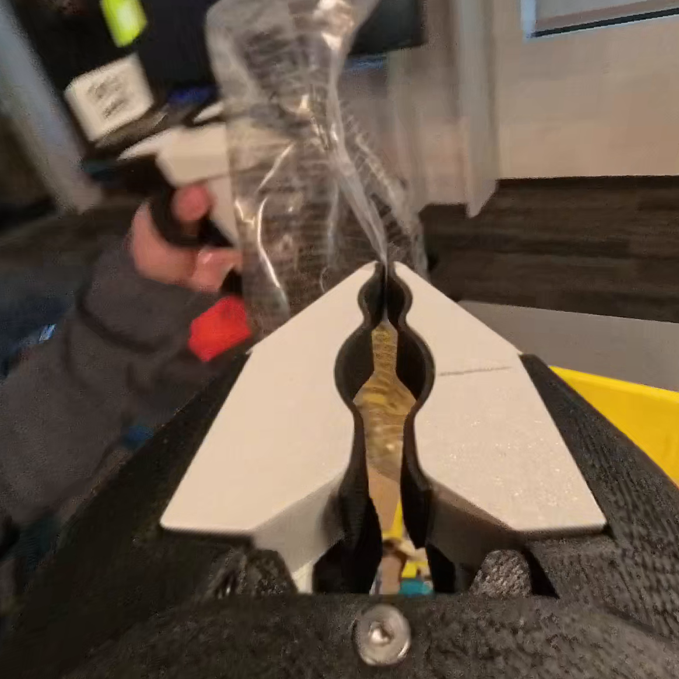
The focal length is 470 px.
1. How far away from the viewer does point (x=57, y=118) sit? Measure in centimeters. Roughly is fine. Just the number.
390
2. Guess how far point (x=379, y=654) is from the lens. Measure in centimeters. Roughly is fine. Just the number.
5
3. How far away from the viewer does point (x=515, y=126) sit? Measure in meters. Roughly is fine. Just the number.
2.37
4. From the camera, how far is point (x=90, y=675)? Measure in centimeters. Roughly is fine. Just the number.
5
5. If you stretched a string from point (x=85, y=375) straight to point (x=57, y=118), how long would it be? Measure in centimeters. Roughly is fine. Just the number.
446
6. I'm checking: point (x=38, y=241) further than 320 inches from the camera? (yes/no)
no
